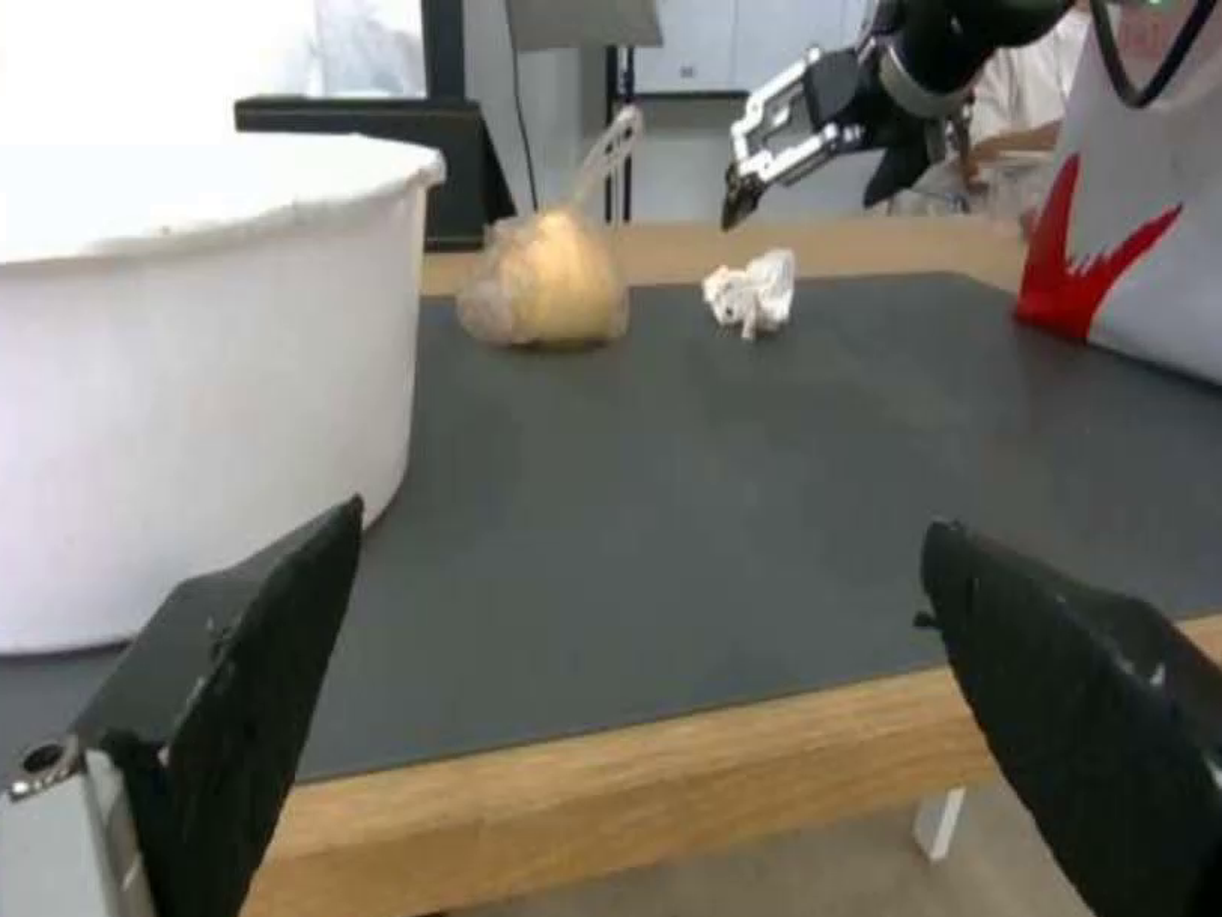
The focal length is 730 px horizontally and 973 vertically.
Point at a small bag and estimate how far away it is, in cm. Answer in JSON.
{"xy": [547, 283], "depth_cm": 41.7}
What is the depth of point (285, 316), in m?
0.198
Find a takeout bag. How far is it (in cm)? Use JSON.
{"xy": [1168, 243], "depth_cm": 38.9}
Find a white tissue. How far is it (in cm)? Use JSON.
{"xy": [751, 298], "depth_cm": 46.2}
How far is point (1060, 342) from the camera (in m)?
0.463
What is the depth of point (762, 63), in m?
2.931
